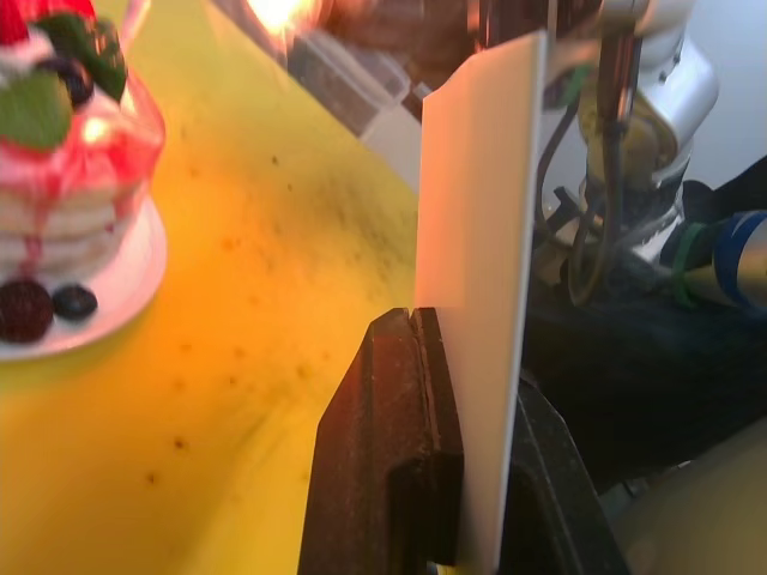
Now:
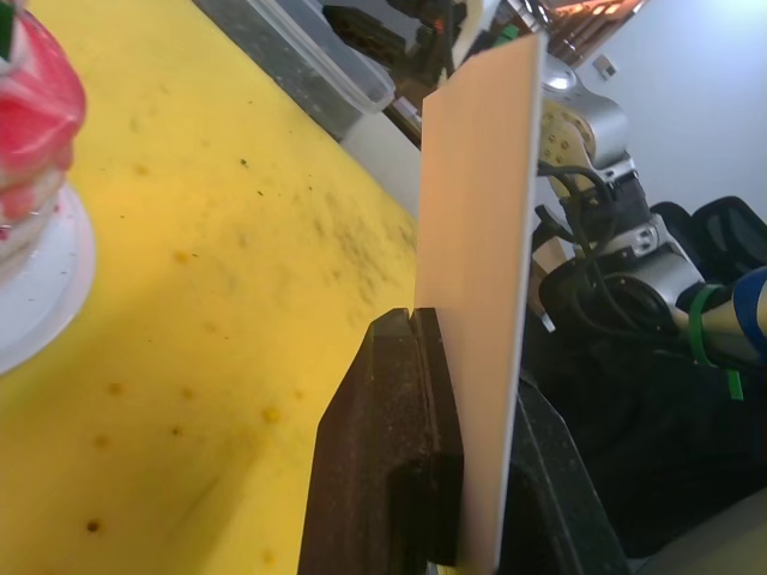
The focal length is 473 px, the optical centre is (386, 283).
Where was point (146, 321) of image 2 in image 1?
[205, 296]
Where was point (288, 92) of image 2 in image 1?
[311, 92]
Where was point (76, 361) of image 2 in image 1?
[157, 325]
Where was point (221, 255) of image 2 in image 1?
[260, 242]
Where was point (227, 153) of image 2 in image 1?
[260, 153]
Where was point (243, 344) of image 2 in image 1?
[281, 315]
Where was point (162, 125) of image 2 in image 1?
[206, 131]
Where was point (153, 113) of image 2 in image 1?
[199, 121]
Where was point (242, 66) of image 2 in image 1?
[270, 70]
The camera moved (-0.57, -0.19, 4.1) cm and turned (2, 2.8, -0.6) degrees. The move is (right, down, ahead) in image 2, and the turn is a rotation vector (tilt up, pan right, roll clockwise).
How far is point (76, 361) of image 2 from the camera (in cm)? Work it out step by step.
Same point in image 1: (157, 325)
Lens distortion: small
Corrected for the turn = (157, 325) rotated by (-2, -2.8, 0.6) degrees = (126, 340)
Disparity in x = 126 - 76 = 50 px
Pixels from centre = 126 - 386 = -260 px
Depth = (focal length * move right - pixels from centre * move ahead) / disparity = (473 * (-0.57) - (-260) * 4.1) / 50 = (-269.61 - (-1066)) / 50 = 796.39 / 50 = 15.9 cm
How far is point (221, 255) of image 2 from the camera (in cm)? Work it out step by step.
Same point in image 1: (260, 242)
Lens distortion: small
Corrected for the turn = (260, 242) rotated by (-2, -2.8, 0.6) degrees = (236, 257)
Disparity in x = 236 - 221 = 15 px
Pixels from centre = 236 - 386 = -150 px
Depth = (focal length * move right - pixels from centre * move ahead) / disparity = (473 * (-0.57) - (-150) * 4.1) / 15 = (-269.61 - (-615)) / 15 = 345.39 / 15 = 23.0 cm
